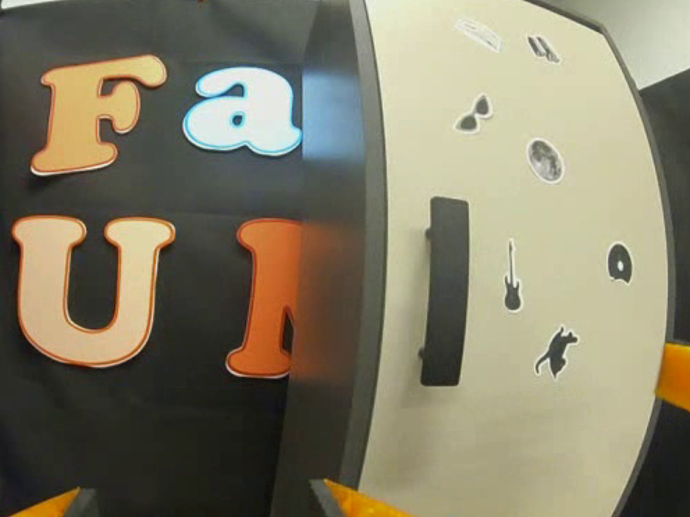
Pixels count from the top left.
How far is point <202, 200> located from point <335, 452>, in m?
Approximately 0.588 m
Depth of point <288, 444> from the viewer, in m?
Approximately 0.560 m
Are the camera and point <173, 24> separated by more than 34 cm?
Yes
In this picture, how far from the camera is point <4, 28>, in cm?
Approximately 70.7 cm
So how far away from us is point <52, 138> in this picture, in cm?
Approximately 70.8 cm
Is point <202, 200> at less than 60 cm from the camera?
No
